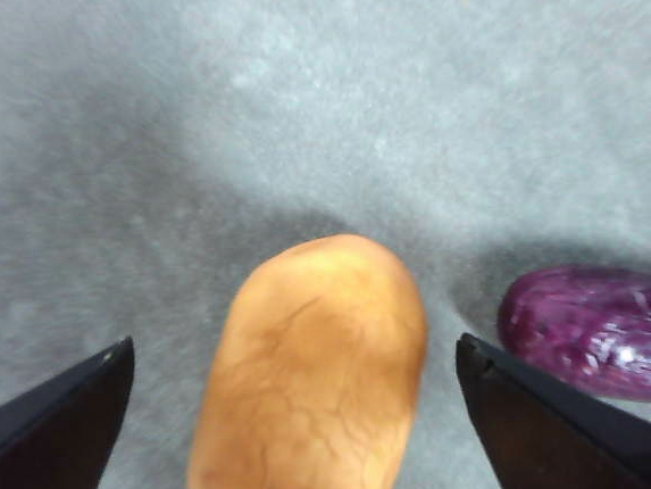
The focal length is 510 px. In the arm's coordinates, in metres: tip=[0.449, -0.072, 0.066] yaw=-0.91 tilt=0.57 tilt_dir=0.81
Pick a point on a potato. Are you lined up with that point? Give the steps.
Potato: pixel (310, 384)
Going straight down, the gripper lands at: (295, 353)
Offset right in the picture ≈ 0.004 m
Offset up in the picture ≈ -0.008 m
Picture right, in the arm's axes = (cos(yaw), sin(yaw)) = (cos(-0.91), sin(-0.91)) = (0.614, -0.790)
Picture up, in the arm's axes = (-sin(yaw), cos(yaw)) = (0.790, 0.614)
Move = offset right · picture right + offset up · picture up = 0.004 · (0.614, -0.790) + (-0.008) · (0.790, 0.614) = (-0.004, -0.008) m
Target = tip + move = (0.449, -0.072) + (-0.004, -0.008) = (0.445, -0.080) m
Length of the move = √((-0.004)² + (-0.008)²) = 0.009 m
Lined up (within 0.02 m)? 0.009 < 0.02, so yes
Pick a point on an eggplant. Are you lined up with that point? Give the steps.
Eggplant: pixel (581, 329)
Going straight down, the gripper lands at: (295, 353)
Offset right in the picture ≈ 0.078 m
Offset up in the picture ≈ 0.007 m
Picture right, in the arm's axes = (cos(yaw), sin(yaw)) = (cos(-0.91), sin(-0.91)) = (0.614, -0.790)
Picture up, in the arm's axes = (-sin(yaw), cos(yaw)) = (0.790, 0.614)
Move = offset right · picture right + offset up · picture up = 0.078 · (0.614, -0.790) + 0.007 · (0.790, 0.614) = (0.053, -0.057) m
Target = tip + move = (0.449, -0.072) + (0.053, -0.057) = (0.502, -0.129) m
Length of the move = √(0.053² + (-0.057)²) = 0.078 m
Lined up (within 0.02 m)? 0.078 ≥ 0.02, so no
